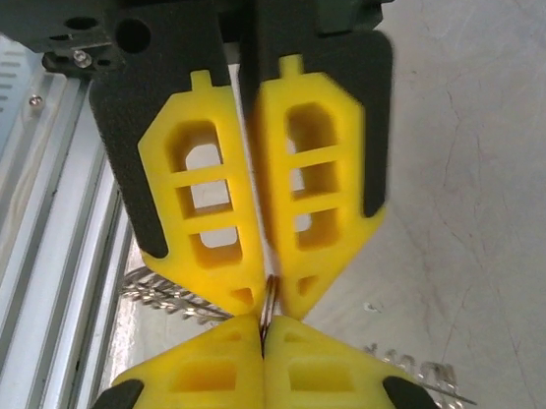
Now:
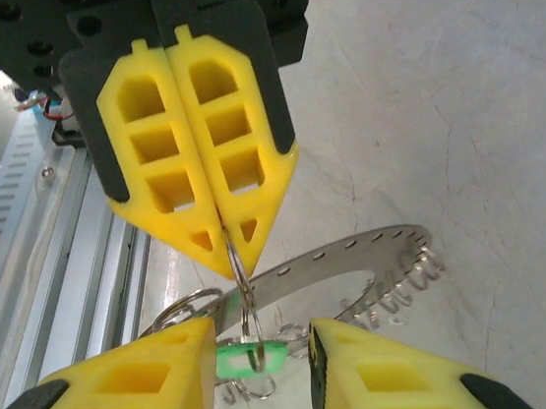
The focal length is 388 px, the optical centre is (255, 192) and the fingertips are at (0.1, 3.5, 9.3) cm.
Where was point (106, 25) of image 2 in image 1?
[155, 40]
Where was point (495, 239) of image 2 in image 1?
[477, 243]
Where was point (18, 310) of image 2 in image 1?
[0, 246]
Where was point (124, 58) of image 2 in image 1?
[179, 95]
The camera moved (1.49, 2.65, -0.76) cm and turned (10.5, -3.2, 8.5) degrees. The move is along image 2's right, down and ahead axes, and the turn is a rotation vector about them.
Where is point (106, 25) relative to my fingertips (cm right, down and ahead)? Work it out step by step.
Match in image 1: (155, 40)
Lens distortion: small
With the camera's turn undone = (155, 40) rotated by (-10.5, 3.2, -8.5) degrees = (167, 132)
Shift in y = 132 - 25 = 107 px
Pixels from centre = 132 - 192 = -60 px
Depth = (focal length × move down - pixels from centre × move ahead) / shift = (388 × 2.65 - (-60) × (-0.76)) / 107 = (1028.2 - 45.6) / 107 = 982.6 / 107 = 9.2 cm
Right of the camera = (x - centre x) × depth / focal length = (106 - 255) × 9.2 / 388 = -3.5 cm
Down from the camera = (y - centre y) × depth / focal length = (25 - 192) × 9.2 / 388 = -4.0 cm
From the fingertips = (right, down, depth) - fingertips = (-3.5, -4.0, 9.2) - (0.1, 3.5, 9.3) = (-3.6, -7.5, -0.1) cm
Would closing now pinch that exact spot? no
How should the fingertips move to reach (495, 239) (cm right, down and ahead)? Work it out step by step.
Match in image 1: (477, 243)
Lens distortion: small
With the camera's turn undone = (477, 243) rotated by (-10.5, 3.2, -8.5) degrees = (526, 283)
Shift in y = 283 - 239 = 44 px
Pixels from centre = 283 - 192 = 91 px
Depth = (focal length × move down - pixels from centre × move ahead) / shift = (388 × 2.65 - 91 × (-0.76)) / 44 = (1028.2 - (-69.16)) / 44 = 1097.36 / 44 = 24.9 cm
Right of the camera ≈ 15.6 cm
Down from the camera ≈ 3.0 cm
From the fingertips = (right, down, depth) - fingertips = (15.6, 3.0, 24.9) - (0.1, 3.5, 9.3) = (15.5, -0.5, 15.6) cm
Would closing now pinch that exact spot? no
